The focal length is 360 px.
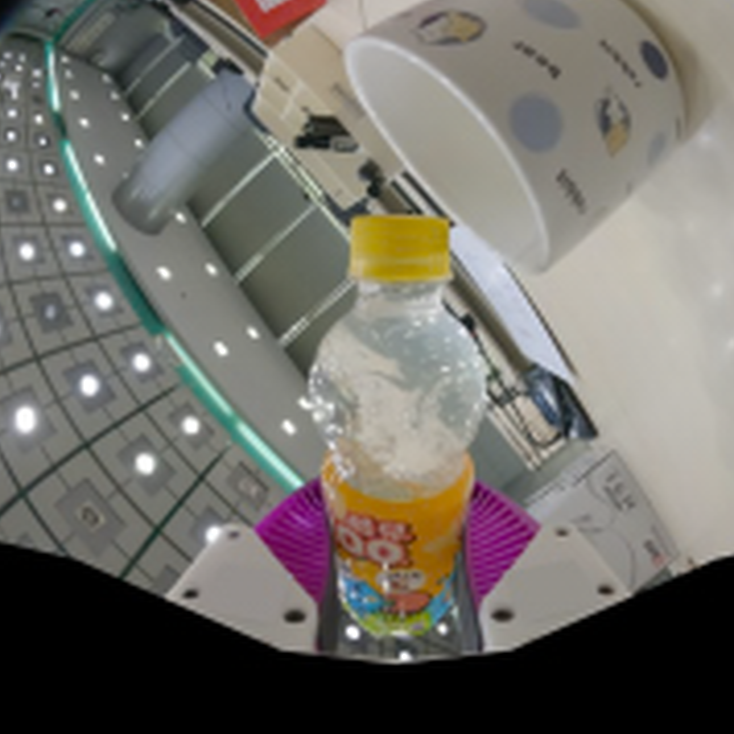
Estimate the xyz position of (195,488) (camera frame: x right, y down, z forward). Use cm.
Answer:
(-133.0, 95.6, 244.6)

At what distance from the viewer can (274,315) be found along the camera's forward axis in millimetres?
5651

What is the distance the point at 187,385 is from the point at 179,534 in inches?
70.12

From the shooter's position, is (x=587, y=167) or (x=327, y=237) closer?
(x=587, y=167)

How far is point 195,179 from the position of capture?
374.0 cm

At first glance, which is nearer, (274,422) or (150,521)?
(150,521)

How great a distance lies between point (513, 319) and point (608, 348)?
0.303 meters

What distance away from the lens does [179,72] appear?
16.121ft

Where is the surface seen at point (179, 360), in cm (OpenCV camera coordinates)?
(-203.5, -3.0, 352.7)

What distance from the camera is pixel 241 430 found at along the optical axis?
3.679 metres

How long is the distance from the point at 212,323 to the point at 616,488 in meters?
4.516

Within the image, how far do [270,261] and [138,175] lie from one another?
8.759 ft

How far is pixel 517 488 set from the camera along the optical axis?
15.697 ft

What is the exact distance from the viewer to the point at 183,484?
7.785ft

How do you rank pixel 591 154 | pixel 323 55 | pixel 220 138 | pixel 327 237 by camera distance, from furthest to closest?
pixel 327 237
pixel 220 138
pixel 323 55
pixel 591 154

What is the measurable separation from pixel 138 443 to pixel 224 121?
3.539 m

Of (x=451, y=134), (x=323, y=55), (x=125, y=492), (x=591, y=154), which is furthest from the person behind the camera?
(x=125, y=492)

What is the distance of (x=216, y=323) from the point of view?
4.336 m

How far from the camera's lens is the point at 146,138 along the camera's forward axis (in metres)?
5.304

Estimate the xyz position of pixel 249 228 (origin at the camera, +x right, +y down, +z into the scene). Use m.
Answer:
(-2.020, -2.273, 5.533)

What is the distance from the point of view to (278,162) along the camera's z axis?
17.280 feet

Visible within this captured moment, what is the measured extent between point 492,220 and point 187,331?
13.462 ft
